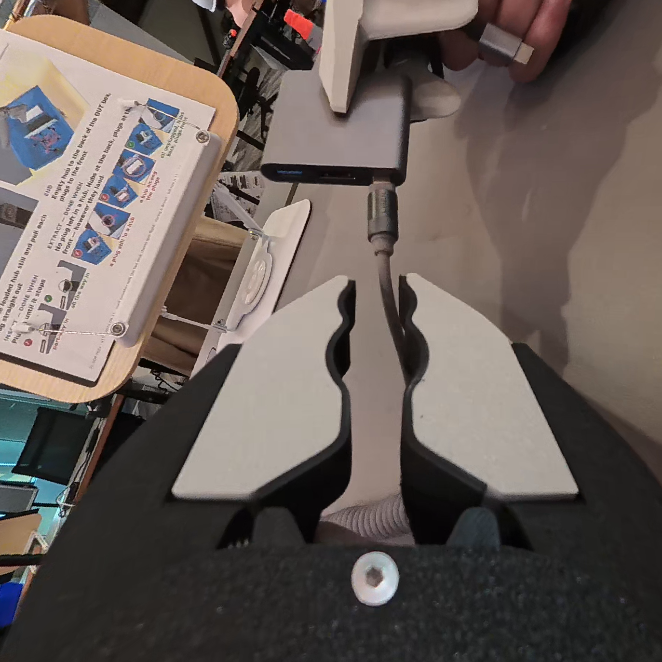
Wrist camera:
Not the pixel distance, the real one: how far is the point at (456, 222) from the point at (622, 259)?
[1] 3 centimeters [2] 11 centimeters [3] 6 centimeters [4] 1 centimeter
2
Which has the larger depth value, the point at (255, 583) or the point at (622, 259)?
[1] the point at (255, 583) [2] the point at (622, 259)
2
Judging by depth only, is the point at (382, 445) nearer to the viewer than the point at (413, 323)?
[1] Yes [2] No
2
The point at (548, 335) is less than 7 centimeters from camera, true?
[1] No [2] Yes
1
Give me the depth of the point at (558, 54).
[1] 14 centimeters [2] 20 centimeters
2
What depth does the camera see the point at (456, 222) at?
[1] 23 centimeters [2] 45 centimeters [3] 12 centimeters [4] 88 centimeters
1
